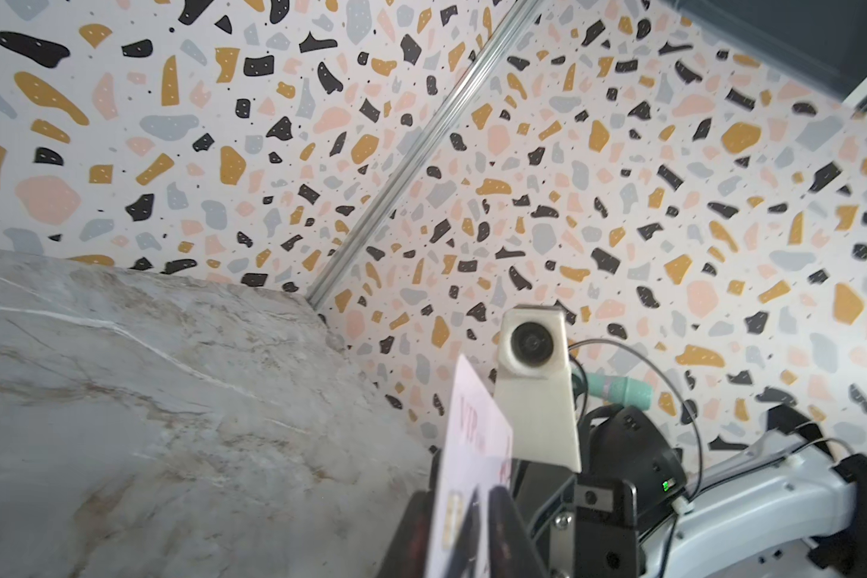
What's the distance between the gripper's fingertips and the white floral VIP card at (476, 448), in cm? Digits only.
1.8
